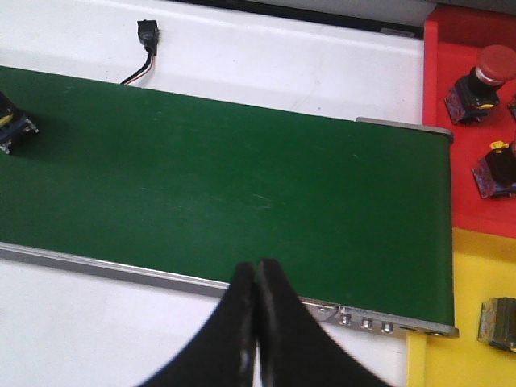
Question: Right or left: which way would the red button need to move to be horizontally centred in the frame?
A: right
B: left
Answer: B

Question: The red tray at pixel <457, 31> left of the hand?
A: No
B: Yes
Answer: A

